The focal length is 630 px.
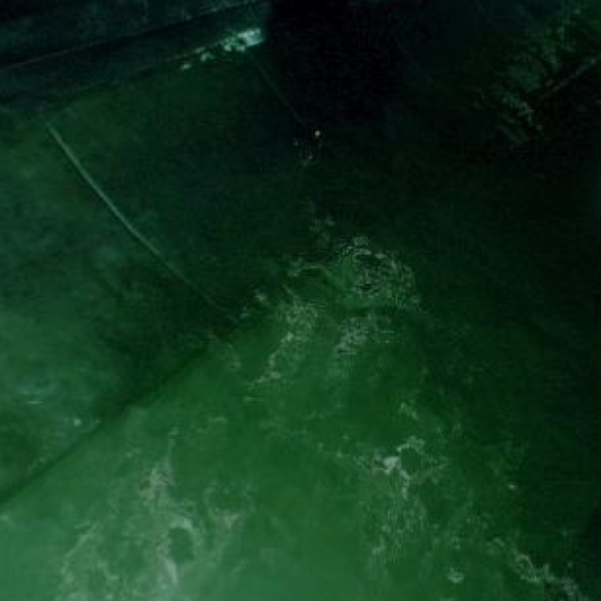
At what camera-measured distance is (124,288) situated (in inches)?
113

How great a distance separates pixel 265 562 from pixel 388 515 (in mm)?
491

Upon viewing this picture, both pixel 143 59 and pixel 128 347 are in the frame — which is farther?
pixel 143 59

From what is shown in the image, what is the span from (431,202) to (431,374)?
4.21 feet

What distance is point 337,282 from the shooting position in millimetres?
3231

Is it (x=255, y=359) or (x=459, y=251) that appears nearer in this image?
(x=255, y=359)

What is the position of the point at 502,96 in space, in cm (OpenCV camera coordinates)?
(153, -154, 446)

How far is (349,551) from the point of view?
2366 mm

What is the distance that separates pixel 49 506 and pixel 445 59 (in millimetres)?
3864

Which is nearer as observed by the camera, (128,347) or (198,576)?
(198,576)

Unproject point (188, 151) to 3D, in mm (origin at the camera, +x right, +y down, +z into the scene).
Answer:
(-548, -775, 3333)

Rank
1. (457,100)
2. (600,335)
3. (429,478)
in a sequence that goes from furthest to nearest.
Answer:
(457,100), (600,335), (429,478)

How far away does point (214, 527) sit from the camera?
2389 mm

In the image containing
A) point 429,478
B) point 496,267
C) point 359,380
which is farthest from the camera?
point 496,267

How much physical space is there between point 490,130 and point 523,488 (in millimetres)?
2559

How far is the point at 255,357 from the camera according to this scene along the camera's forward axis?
2.89 meters

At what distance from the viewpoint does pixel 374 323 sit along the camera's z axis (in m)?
3.08

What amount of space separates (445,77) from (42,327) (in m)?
3.22

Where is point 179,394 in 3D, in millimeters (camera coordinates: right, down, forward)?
(-473, 380, 2730)

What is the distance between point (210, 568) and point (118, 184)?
1.77m

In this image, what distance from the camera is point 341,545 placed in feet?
7.80

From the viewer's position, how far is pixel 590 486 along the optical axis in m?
2.61

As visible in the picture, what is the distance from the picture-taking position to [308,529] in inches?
94.8
